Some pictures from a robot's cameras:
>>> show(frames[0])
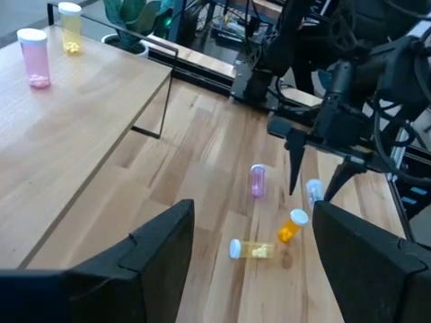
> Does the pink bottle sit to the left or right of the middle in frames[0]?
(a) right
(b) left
(b)
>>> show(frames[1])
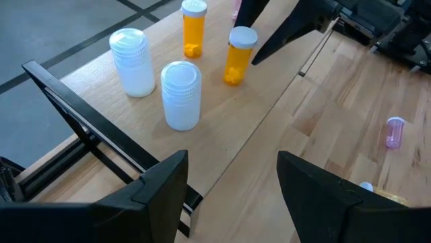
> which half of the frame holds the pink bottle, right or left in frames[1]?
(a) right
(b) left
(a)
